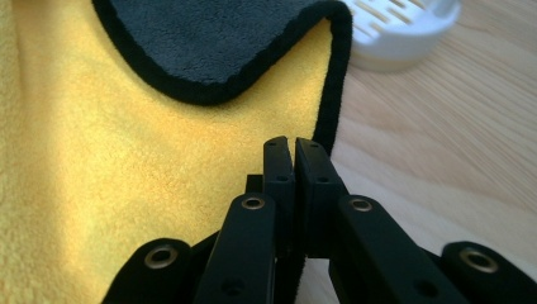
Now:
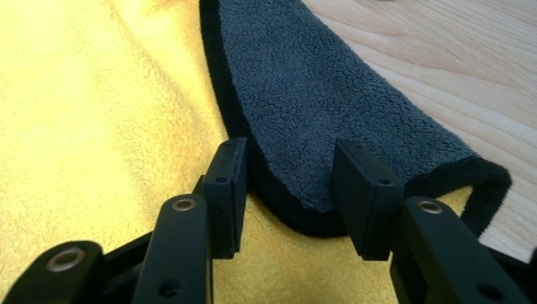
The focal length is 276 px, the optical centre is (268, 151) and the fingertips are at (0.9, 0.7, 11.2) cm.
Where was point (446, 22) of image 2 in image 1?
[462, 108]
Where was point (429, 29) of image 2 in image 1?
[441, 120]
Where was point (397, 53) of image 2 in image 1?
[397, 160]
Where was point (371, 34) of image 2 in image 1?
[367, 128]
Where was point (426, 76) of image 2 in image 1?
[433, 199]
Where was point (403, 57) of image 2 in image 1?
[405, 166]
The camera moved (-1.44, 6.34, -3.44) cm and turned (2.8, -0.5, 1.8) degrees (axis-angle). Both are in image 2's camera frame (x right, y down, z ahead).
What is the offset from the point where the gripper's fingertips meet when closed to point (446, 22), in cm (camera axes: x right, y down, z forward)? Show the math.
Match in image 1: (462, 108)
Lens distortion: small
With the camera's turn undone = (462, 108) rotated by (-2.8, 0.5, -1.8) degrees = (463, 115)
Disparity in y = 115 − 22 = 93 px
Pixels from centre = 115 − 151 = -36 px
Depth = (focal length × move down − pixels from centre × move ahead) / disparity = (276 × 6.34 − (-36) × (-3.44)) / 93 = (1749.84 − 123.84) / 93 = 1626 / 93 = 17.5 cm
Right of the camera ≈ 11.4 cm
Down from the camera ≈ -8.3 cm
From the fingertips = (right, down, depth) − fingertips = (11.4, -8.3, 17.5) − (0.9, 0.7, 11.2) = (10.5, -9.0, 6.3) cm
Between the fingers? no
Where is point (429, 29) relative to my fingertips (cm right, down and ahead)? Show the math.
Match in image 1: (441, 120)
Lens distortion: small
With the camera's turn undone = (441, 120) rotated by (-2.8, 0.5, -1.8) degrees = (443, 128)
Disparity in y = 128 − 29 = 99 px
Pixels from centre = 128 − 151 = -23 px
Depth = (focal length × move down − pixels from centre × move ahead) / disparity = (276 × 6.34 − (-23) × (-3.44)) / 99 = (1749.84 − 79.12) / 99 = 1670.72 / 99 = 16.9 cm
Right of the camera ≈ 10.0 cm
Down from the camera ≈ -7.6 cm
From the fingertips = (right, down, depth) − fingertips = (10.0, -7.6, 16.9) − (0.9, 0.7, 11.2) = (9.1, -8.3, 5.7) cm
Between the fingers? no
